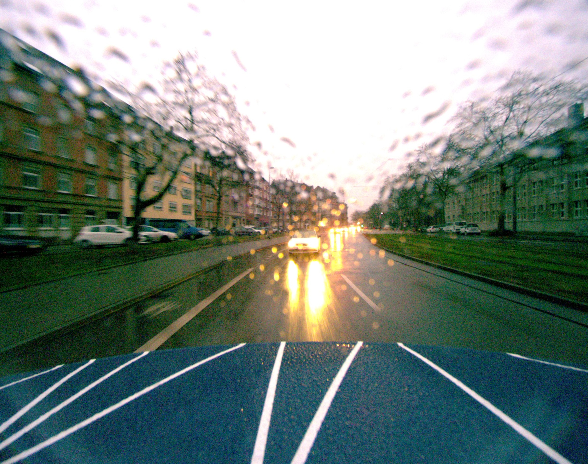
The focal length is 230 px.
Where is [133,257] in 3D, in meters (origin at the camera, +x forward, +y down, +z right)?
(10.17, 1.19, -7.39)

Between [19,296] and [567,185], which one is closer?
[19,296]

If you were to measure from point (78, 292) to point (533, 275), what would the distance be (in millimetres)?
12135

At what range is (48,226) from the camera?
19.9 m

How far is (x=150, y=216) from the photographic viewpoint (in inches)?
1192

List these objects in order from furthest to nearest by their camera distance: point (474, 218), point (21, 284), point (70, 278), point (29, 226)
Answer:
point (474, 218)
point (29, 226)
point (70, 278)
point (21, 284)

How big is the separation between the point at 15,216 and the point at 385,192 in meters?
82.3

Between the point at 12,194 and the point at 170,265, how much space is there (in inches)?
780

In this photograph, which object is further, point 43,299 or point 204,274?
point 204,274

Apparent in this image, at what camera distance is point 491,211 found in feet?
150

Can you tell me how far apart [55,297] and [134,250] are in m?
6.15

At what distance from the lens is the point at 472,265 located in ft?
26.8

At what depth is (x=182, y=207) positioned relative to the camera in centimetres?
3669

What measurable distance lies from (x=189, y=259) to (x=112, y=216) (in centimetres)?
2425

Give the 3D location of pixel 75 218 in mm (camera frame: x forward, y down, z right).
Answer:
(21763, -1351, -21902)

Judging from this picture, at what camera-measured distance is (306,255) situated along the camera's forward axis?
13.5m

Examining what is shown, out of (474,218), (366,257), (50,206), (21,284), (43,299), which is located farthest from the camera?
(474,218)

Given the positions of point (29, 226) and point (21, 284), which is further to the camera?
point (29, 226)

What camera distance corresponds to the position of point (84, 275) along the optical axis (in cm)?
717

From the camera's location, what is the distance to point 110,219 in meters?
25.4

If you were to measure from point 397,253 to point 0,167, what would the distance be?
2969 cm

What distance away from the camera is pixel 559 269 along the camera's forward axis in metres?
7.40

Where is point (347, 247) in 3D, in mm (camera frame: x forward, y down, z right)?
(17500, 1132, 3977)
